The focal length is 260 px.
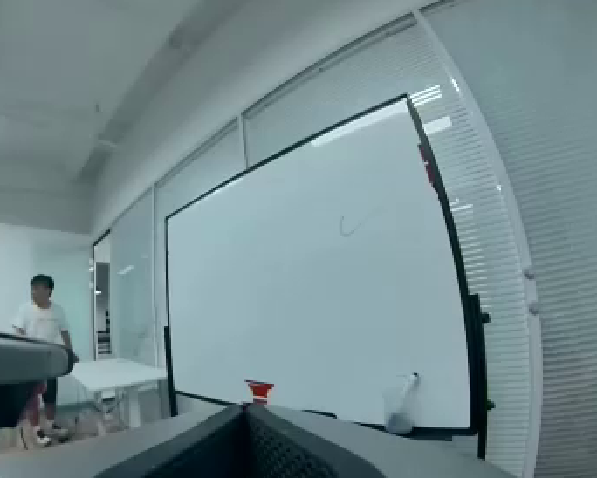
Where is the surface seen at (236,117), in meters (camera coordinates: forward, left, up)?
(1.652, 0.386, 0.807)

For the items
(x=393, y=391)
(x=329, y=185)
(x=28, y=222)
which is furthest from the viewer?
(x=28, y=222)

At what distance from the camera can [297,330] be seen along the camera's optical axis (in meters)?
0.792

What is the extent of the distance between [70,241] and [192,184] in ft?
8.457

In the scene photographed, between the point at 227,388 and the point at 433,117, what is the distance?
4.330 feet

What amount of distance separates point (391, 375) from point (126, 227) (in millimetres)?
2779

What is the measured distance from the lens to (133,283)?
215.9 cm

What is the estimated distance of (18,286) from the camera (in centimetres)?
208.8

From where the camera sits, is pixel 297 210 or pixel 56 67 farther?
pixel 56 67

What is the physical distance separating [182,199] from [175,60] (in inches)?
60.25

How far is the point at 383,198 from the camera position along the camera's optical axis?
0.739 metres

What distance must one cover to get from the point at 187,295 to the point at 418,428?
101.1 cm

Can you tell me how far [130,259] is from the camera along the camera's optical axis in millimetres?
2278

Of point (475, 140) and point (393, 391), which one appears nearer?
point (393, 391)

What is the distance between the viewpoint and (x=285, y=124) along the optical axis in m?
1.425

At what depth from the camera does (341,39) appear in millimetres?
1299

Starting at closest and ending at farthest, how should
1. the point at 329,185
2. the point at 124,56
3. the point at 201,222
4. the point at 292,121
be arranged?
the point at 329,185 < the point at 201,222 < the point at 292,121 < the point at 124,56

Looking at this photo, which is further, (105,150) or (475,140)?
(105,150)

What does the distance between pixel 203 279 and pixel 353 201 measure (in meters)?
0.695

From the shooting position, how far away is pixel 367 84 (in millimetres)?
1182

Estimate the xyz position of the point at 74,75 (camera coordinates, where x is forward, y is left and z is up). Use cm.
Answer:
(175.9, 198.7, 162.2)

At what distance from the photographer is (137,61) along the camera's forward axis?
6.387 ft

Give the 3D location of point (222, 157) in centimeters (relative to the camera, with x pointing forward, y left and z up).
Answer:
(167.9, 48.8, 54.6)
